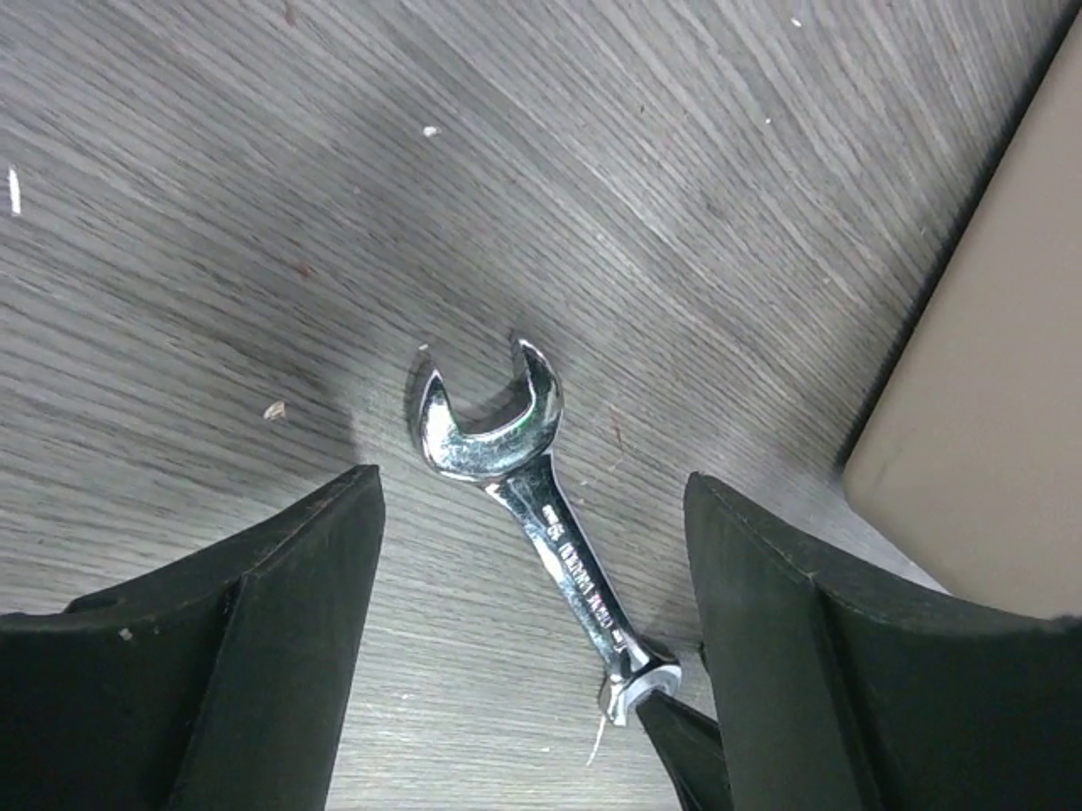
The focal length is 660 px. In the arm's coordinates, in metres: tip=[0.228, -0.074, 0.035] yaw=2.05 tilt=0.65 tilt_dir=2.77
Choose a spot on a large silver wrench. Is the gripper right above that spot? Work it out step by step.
Large silver wrench: at (504, 457)
Where the gripper would land: (489, 440)
Gap right in the picture ≈ 0.004 m
Gap up in the picture ≈ -0.005 m
Picture right, in the arm's axes = (cos(yaw), sin(yaw)) = (cos(2.05), sin(2.05)) = (-0.461, 0.887)
Picture up, in the arm's axes = (-sin(yaw), cos(yaw)) = (-0.887, -0.461)
Move = gap right · picture right + gap up · picture up = 0.004 · (-0.461, 0.887) + (-0.005) · (-0.887, -0.461) = (0.003, 0.006) m
New position = tip + move = (0.228, -0.074) + (0.003, 0.006) = (0.231, -0.068) m
Length of the move = √(0.003² + 0.006²) = 0.007 m
Lined up (within 0.02 m)? 0.007 < 0.02, so yes
